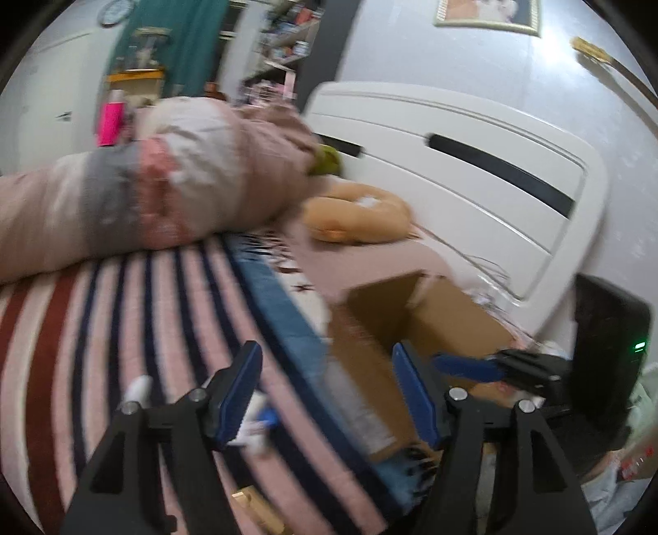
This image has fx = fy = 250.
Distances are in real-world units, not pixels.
range point 376,377 to point 448,228: 64 cm
point 376,377 z distance from camera: 21 cm
distance from point 172,89 to point 200,137: 234 cm
camera range to point 246,429: 24 cm
sensor-to-point 200,137 distance: 42 cm
depth reading for point 448,228: 70 cm
straight-line distance point 371,165 to point 246,429: 96 cm
